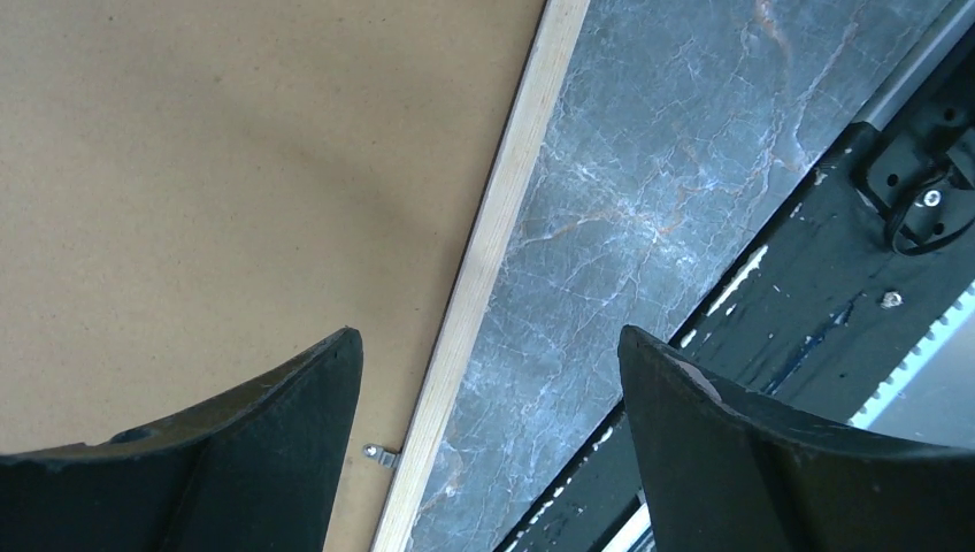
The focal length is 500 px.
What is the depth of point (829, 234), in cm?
25.5
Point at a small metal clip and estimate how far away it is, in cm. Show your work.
Location: (382, 455)
Opposite edges: (364, 449), (399, 462)
Span in the image = √((399 - 364)² + (462 - 449)²) = 37 px
Actual span ≈ 1.9 cm
Depth = focal length · actual span / span in the image = 500 · 1.9 / 37 = 25.7 cm
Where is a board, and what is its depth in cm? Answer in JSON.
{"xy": [230, 173], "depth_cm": 21.4}
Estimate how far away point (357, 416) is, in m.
0.246
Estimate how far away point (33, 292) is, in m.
0.215
